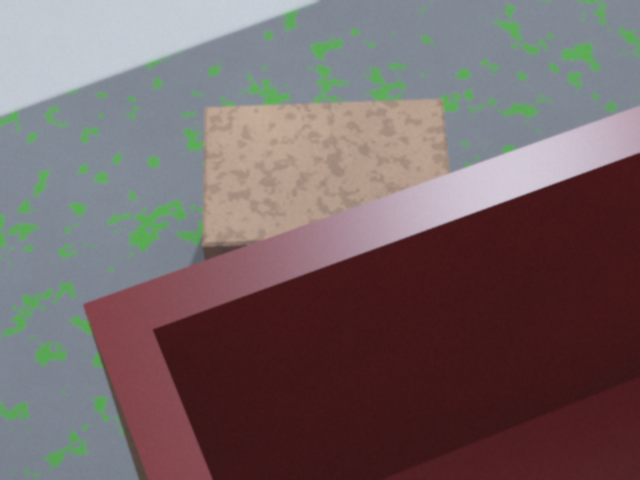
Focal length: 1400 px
The depth of point (x=518, y=461) is 0.371 m.
In camera coordinates, point (x=169, y=185) has a depth of 0.425 m.
The distance from the camera to point (x=170, y=421) is 0.251 m.
For point (x=170, y=314) versus point (x=408, y=117), closer to the camera is point (x=170, y=314).
Point (x=391, y=132) is at a depth of 0.379 m.
